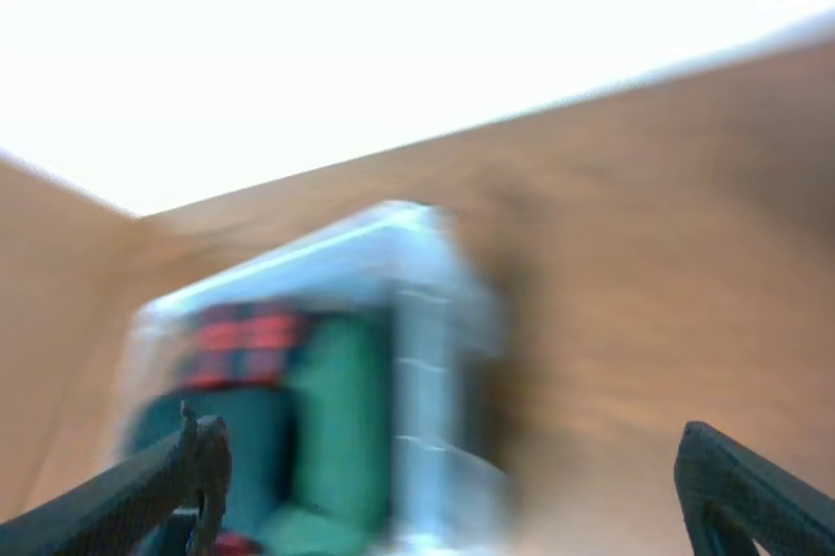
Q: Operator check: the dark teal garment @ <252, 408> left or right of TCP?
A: left
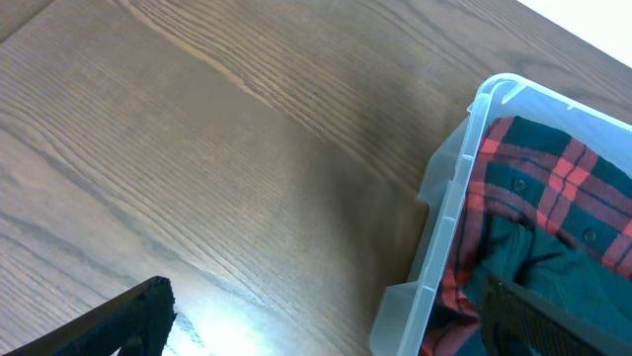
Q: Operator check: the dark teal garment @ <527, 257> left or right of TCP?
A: right
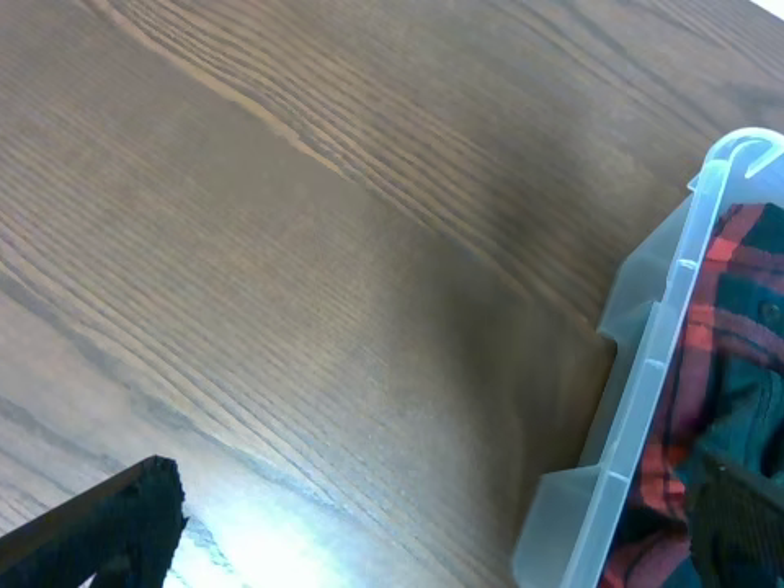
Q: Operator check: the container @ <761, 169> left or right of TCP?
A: right
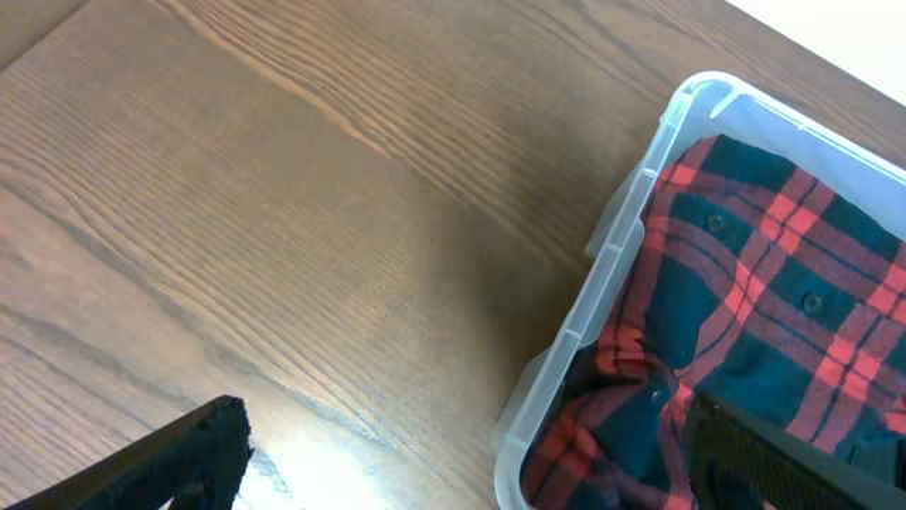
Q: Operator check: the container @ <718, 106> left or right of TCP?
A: right
